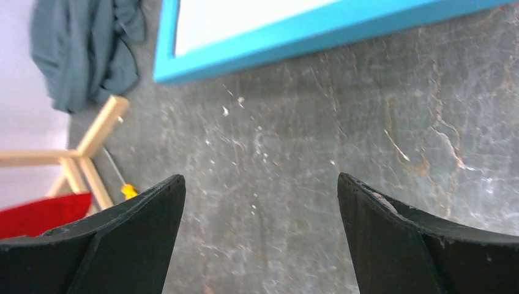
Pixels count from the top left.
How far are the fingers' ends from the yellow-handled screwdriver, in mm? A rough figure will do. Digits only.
315
